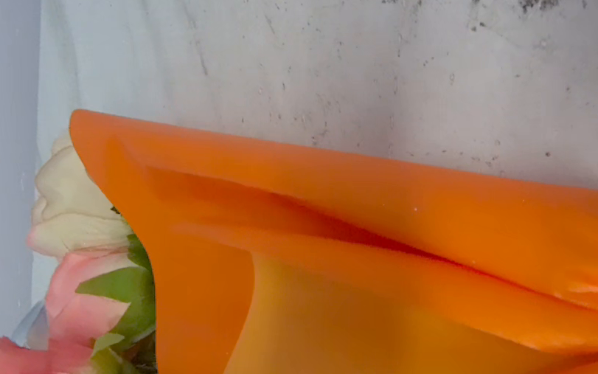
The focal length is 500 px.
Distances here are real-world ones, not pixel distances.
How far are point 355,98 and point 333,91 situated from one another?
0.044ft

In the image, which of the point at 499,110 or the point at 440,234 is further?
the point at 499,110

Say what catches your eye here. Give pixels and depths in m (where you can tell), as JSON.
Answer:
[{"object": "bouquet", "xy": [352, 330]}, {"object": "table", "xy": [352, 2], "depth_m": 0.243}]

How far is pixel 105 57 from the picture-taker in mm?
383

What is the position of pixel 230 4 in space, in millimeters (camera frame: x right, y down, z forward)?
(-32, -91, 302)

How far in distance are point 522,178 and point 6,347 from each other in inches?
9.18

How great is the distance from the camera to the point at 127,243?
0.25 m

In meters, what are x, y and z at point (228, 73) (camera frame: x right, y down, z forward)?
(-0.034, -0.056, 0.300)

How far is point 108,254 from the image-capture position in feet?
0.83

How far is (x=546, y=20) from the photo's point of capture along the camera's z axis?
17.8 cm

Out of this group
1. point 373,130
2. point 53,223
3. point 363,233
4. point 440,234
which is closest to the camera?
point 440,234

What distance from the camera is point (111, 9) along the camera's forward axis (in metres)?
0.38

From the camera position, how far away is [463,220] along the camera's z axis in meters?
0.14

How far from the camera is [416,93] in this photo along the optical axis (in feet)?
0.71

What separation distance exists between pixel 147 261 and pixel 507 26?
7.13 inches

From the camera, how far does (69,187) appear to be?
10.24 inches

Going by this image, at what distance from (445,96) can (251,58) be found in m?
0.12

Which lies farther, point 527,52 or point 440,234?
point 527,52
